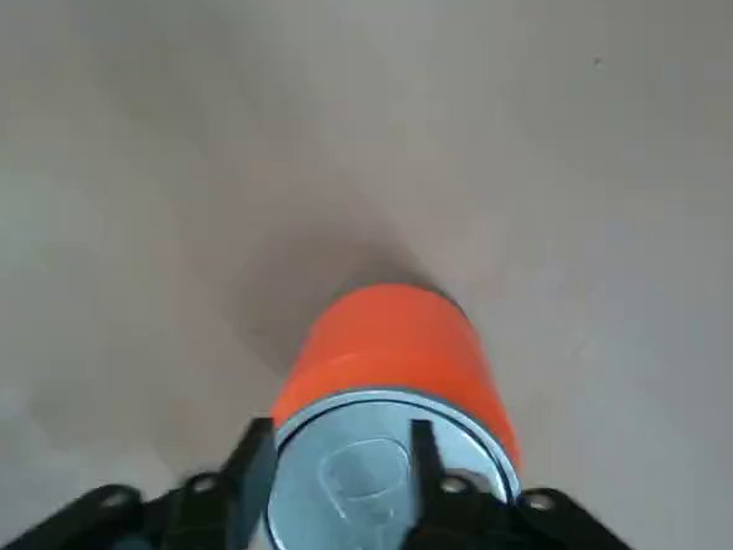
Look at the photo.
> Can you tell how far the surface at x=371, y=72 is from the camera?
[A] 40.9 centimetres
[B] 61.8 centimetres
[A] 40.9 centimetres
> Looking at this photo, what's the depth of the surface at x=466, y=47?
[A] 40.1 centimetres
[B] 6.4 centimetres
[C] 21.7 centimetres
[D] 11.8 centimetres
[A] 40.1 centimetres
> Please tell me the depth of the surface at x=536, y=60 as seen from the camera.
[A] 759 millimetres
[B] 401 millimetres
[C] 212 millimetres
[B] 401 millimetres
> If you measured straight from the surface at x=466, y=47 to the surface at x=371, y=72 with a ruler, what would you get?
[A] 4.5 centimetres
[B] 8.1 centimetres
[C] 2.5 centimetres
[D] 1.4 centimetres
[B] 8.1 centimetres
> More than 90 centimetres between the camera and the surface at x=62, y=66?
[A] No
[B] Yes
[A] No
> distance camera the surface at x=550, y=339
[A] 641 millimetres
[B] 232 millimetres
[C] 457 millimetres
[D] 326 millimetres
[C] 457 millimetres
